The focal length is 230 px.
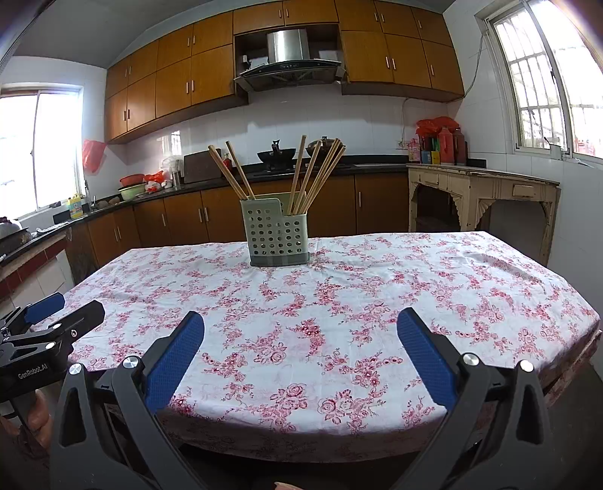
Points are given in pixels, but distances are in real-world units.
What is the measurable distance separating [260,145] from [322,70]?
912 millimetres

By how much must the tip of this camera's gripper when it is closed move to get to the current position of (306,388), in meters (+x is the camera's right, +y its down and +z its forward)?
(0.005, 0.110, 0.077)

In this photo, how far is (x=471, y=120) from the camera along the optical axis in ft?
4.677

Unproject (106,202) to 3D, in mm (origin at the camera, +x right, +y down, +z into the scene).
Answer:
(-2054, -451, 1784)

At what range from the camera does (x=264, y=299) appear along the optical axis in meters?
0.371

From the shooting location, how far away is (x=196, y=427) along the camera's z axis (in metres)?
0.165

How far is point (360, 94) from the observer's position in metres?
1.812

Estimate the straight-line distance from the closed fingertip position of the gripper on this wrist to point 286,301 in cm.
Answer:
23.9

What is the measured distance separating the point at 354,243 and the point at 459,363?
0.528 m

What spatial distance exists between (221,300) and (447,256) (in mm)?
486

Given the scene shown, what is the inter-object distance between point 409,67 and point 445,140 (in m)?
0.703

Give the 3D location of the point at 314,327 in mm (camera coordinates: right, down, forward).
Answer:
(17, 110, 296)

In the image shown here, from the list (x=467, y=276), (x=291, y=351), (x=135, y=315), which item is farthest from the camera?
(x=467, y=276)

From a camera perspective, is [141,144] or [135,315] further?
[141,144]

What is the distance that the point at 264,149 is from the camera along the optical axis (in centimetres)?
204.4

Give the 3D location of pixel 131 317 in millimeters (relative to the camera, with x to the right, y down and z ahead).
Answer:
(-300, 129, 317)

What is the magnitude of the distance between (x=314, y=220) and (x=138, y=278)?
133.5 centimetres

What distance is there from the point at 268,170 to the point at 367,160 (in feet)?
3.016

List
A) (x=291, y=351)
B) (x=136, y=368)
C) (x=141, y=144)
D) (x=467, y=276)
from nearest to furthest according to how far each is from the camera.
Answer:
1. (x=136, y=368)
2. (x=291, y=351)
3. (x=467, y=276)
4. (x=141, y=144)

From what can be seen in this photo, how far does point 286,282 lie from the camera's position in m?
0.422

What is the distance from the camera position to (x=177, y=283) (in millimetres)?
438

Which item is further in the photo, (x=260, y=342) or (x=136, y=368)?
(x=260, y=342)

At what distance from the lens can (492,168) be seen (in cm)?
132.6

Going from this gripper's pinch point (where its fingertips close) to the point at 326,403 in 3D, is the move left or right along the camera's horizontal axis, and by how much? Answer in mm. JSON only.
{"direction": "right", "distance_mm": 24}

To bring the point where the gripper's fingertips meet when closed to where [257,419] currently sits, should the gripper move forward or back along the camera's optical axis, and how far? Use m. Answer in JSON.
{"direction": "forward", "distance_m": 0.041}

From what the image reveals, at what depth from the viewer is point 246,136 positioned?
2012 millimetres
